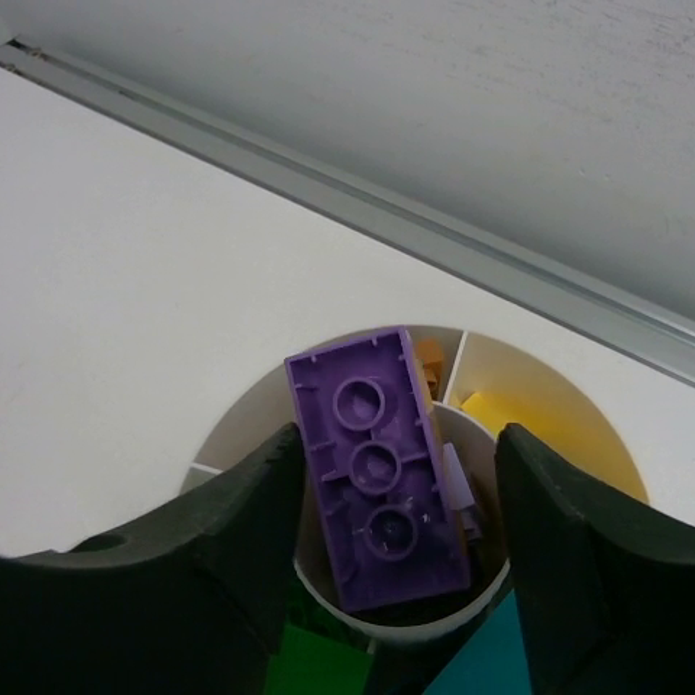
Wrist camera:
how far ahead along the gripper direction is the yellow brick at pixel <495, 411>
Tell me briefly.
About 0.05 m, forward only.

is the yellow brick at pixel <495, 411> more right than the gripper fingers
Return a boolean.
True

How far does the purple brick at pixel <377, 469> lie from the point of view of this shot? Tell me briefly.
Around 0.14 m.

